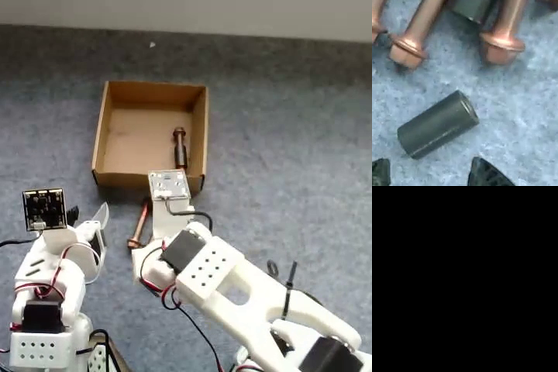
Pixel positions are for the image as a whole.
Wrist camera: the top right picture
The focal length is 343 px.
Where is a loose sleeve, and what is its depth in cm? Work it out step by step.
Pixel: (438, 123)
Edge pixels: (403, 147), (471, 104)
Apparent size = sqrt((471 - 403)^2 + (147 - 104)^2) = 80 px
Actual size ≈ 3.6 cm
Distance = focal length * actual size / apparent size = 343 * 3.6 / 80 = 15.4 cm
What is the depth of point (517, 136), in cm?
15.9
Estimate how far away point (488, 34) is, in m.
0.142
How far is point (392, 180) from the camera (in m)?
0.174
